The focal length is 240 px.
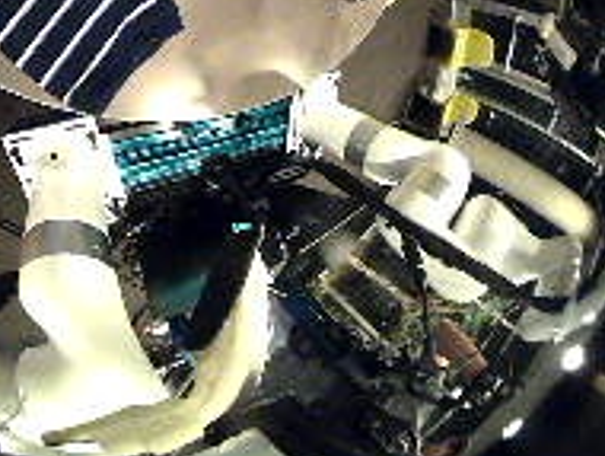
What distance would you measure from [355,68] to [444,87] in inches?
94.64

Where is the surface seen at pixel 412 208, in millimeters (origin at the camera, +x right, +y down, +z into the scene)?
(136, -13, 311)

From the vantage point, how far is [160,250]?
0.376 metres

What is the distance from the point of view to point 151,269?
1.119 feet

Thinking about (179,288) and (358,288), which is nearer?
(179,288)

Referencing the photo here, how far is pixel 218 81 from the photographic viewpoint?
0.741 ft

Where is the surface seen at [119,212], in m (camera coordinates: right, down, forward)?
(-0.276, 0.002, 0.322)

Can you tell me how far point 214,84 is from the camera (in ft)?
0.742

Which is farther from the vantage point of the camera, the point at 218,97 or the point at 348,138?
the point at 348,138

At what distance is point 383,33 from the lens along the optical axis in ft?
5.037

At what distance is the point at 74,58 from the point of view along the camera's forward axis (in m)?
0.105

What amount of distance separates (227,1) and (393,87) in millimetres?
2510

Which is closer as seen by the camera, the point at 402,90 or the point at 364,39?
the point at 364,39

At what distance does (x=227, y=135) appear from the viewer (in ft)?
1.211

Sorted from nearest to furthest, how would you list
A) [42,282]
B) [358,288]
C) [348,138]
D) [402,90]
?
1. [42,282]
2. [348,138]
3. [402,90]
4. [358,288]

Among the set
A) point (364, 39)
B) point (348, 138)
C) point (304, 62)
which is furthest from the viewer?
point (364, 39)

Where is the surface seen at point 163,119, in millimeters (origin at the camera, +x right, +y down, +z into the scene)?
(-149, -107, 215)

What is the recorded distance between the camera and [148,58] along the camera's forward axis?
0.474 feet

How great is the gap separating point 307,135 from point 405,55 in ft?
7.721

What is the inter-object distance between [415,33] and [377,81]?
81.3 centimetres

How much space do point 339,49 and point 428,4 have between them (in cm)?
276.0

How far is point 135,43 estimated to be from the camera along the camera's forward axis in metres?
0.126

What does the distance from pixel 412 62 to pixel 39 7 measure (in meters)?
2.988
